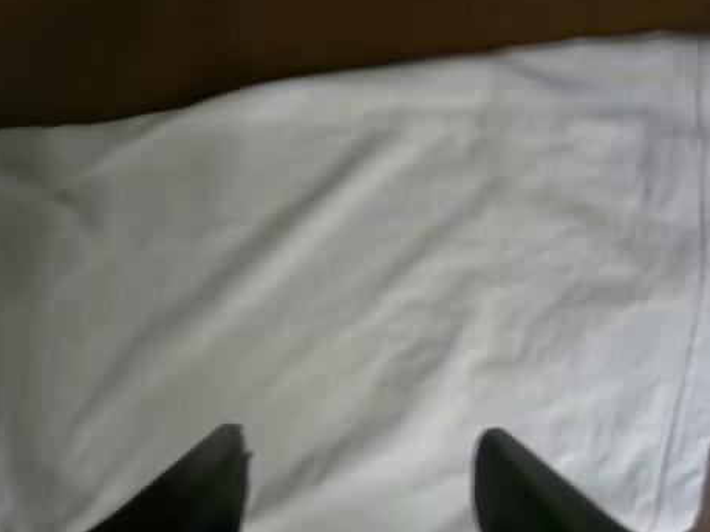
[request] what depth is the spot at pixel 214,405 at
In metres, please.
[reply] 0.349 m
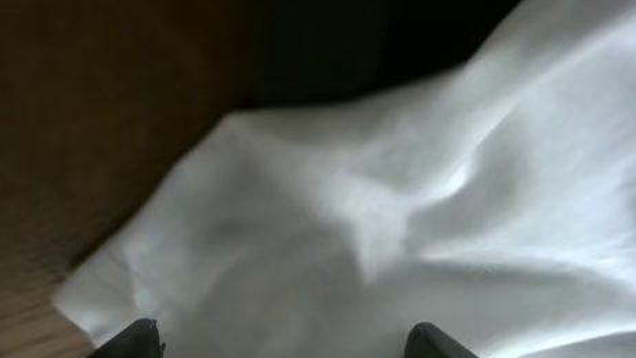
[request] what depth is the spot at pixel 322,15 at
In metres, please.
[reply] 0.096 m
